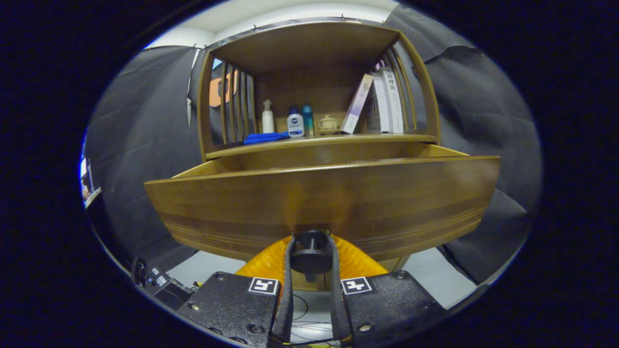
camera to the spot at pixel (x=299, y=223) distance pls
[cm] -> About 13.6 centimeters from the camera.
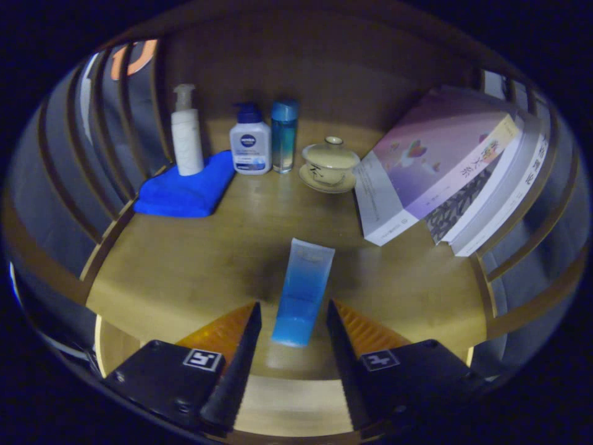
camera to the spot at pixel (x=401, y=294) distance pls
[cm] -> About 17.3 centimeters from the camera.
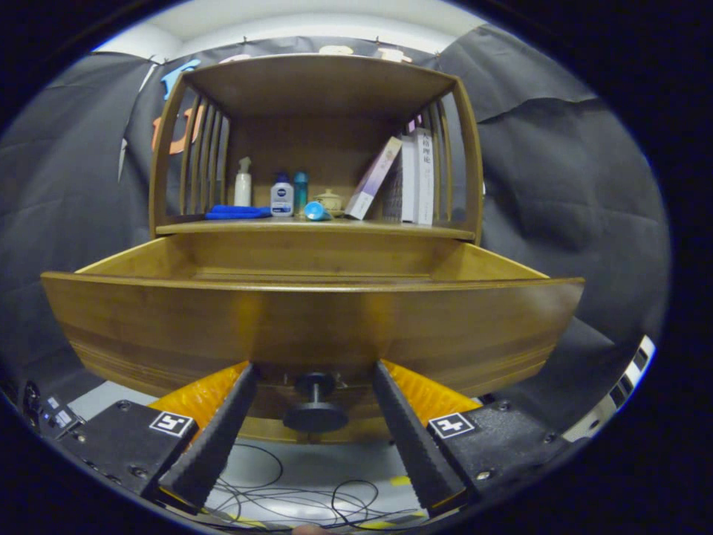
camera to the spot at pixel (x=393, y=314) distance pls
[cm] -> About 13.5 centimeters from the camera.
